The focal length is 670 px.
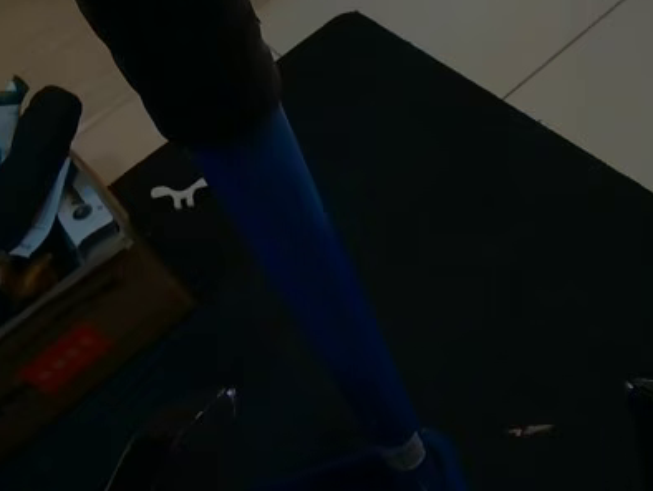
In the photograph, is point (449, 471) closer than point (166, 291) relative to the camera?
Yes

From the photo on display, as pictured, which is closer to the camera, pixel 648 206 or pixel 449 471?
pixel 449 471

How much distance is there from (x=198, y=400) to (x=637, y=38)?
1.055 m

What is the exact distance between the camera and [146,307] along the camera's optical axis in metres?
0.803

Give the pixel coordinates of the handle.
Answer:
(327,309)

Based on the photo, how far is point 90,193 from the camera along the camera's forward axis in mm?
804

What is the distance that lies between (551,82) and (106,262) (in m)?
0.659

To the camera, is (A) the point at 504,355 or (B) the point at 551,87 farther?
(B) the point at 551,87

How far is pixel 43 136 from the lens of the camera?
2.616ft

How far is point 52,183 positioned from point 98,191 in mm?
55

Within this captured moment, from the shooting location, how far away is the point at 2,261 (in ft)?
2.514

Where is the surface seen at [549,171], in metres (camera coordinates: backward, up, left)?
(-0.850, 0.095, -0.284)

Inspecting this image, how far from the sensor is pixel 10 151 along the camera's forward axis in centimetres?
80.9

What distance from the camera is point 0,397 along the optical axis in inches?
29.01

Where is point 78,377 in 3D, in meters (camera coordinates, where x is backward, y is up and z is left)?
(-0.797, -0.152, 0.285)

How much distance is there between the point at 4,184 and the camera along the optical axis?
2.634ft

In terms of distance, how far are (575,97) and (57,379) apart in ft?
2.510

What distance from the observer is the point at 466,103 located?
95.6 cm
